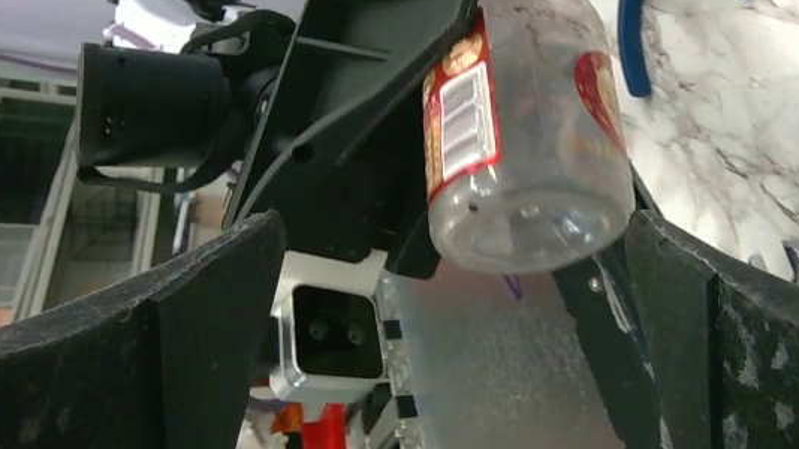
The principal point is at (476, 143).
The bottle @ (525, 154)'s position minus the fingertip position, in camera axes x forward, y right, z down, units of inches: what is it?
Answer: (-0.2, 0.7, -0.7)
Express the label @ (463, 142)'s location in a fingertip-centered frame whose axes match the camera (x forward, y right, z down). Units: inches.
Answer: (0.1, 0.1, -0.8)
